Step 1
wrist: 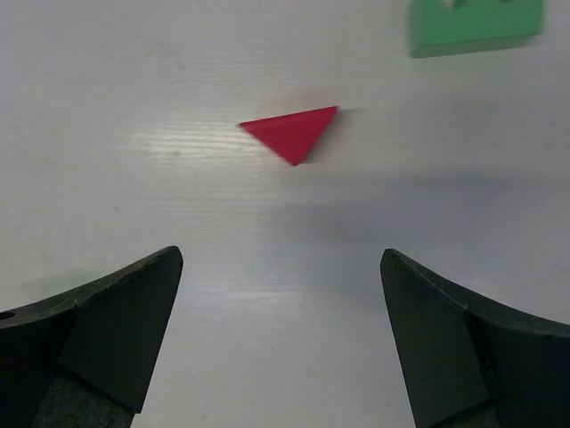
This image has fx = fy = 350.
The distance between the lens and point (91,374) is 3.4 inches.
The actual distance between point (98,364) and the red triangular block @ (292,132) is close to 5.9 inches.
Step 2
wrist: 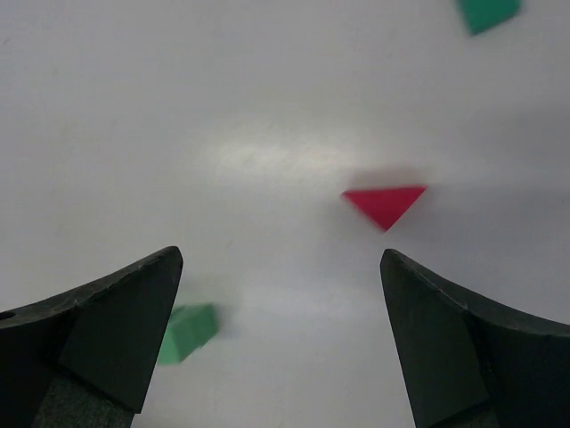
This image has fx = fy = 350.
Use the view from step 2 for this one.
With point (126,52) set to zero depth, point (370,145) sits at -2.1 inches.
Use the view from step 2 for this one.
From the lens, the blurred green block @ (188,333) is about 11.4 inches away.
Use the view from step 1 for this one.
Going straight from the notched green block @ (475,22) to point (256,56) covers 4.9 inches.
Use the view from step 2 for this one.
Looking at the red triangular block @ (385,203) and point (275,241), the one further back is point (275,241).
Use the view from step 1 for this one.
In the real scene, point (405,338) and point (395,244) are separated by 4.8 inches, point to point.
